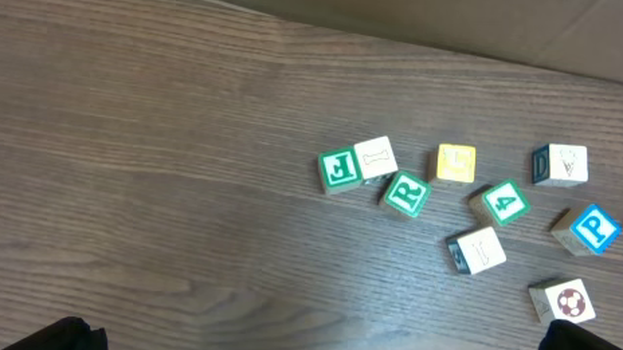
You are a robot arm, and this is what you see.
### is point (540,144) closer than 9.3 inches to the camera
a: No b: Yes
a: No

### Can you tell how far point (471,132) is from the camera?
a: 16 inches b: 11 inches c: 23 inches
a: 16 inches

### What is the direct line distance between point (177,35) and point (337,179)?
a: 8 inches b: 4 inches
a: 8 inches

### What is the depth value of point (177,35)?
a: 99 inches b: 16 inches c: 54 inches d: 30 inches
b: 16 inches

### what depth is point (224,95) at
a: 16 inches b: 8 inches
a: 16 inches

